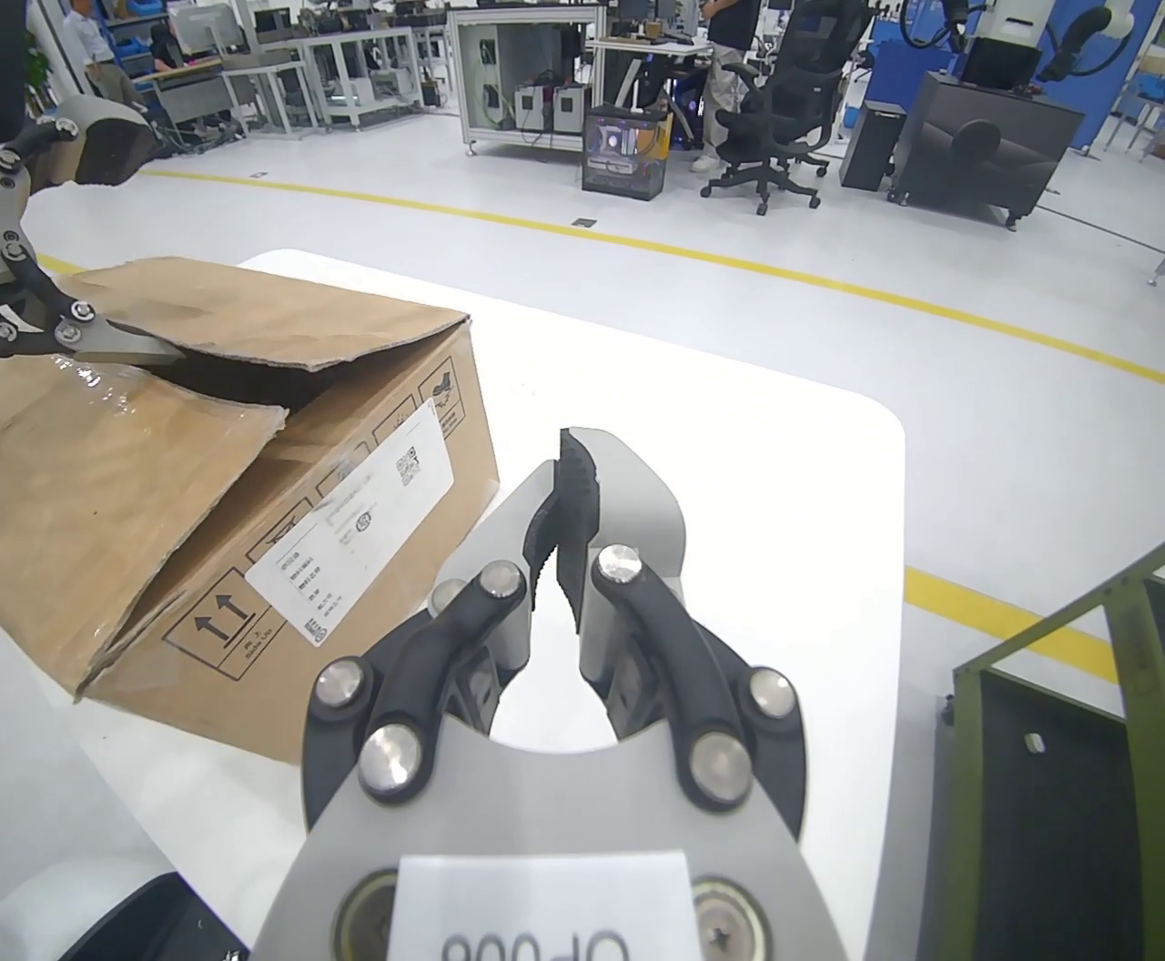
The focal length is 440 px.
Roughly how long would you say the white label at (329, 559) is (cm)? Answer in JSON. Answer: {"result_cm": 12.3}
Identify the one closer to the camera: the white label at (329, 559) or the box at (212, 531). Answer in JSON. Answer: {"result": "box"}
